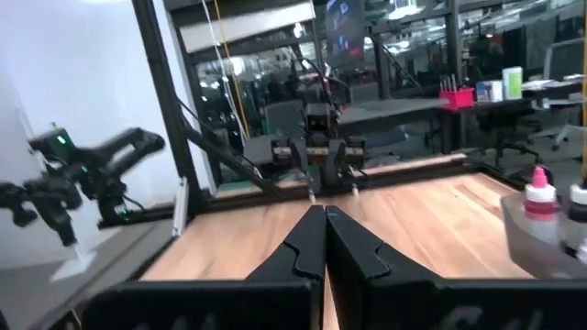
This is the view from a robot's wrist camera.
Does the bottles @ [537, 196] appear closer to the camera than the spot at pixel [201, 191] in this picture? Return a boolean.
true
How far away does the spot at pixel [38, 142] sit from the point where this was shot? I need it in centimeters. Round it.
66 cm
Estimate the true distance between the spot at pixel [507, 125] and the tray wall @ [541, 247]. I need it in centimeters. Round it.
354 cm
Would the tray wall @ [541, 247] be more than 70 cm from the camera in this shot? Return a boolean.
false
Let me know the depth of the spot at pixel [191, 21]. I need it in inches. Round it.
130 in
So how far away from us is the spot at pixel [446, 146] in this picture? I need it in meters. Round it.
3.35 m
